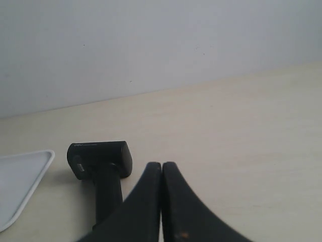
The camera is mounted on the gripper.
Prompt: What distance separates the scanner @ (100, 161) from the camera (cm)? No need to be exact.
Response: 39

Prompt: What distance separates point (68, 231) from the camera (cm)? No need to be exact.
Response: 35

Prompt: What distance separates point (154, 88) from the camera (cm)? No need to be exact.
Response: 70

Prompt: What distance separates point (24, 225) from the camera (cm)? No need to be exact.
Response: 37

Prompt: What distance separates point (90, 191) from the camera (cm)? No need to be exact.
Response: 41

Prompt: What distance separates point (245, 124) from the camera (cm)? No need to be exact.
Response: 48

